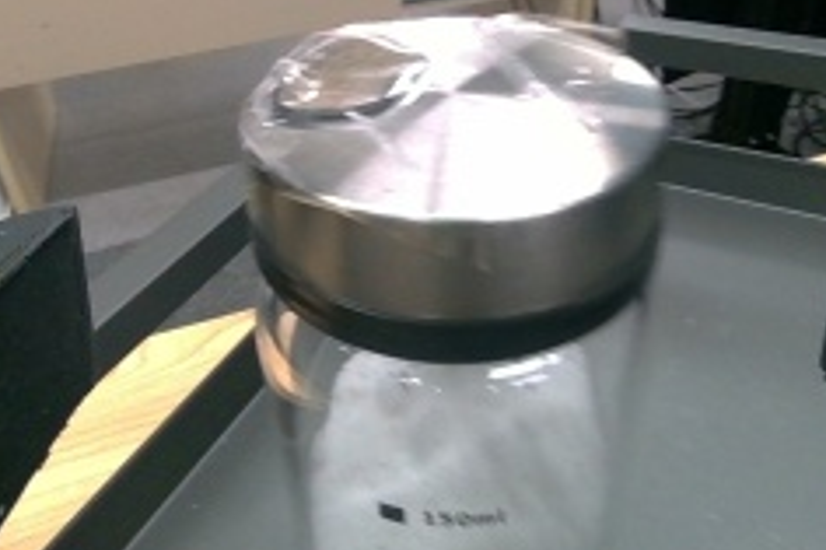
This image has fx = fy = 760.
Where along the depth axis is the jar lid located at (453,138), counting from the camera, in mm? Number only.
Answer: 95
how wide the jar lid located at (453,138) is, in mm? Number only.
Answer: 48
